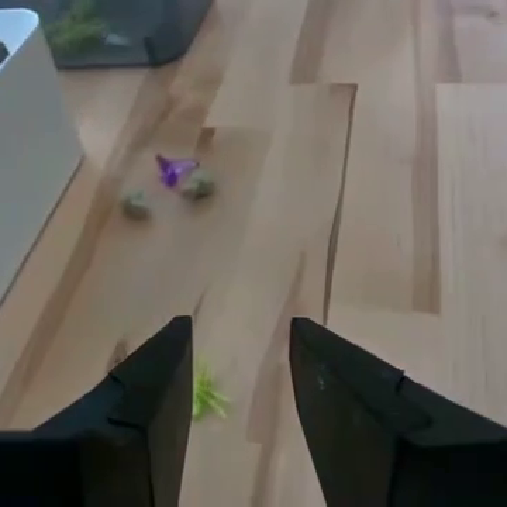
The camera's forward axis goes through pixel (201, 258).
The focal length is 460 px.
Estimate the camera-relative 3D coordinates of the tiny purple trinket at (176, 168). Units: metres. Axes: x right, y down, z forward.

(-0.014, -0.051, 0.260)

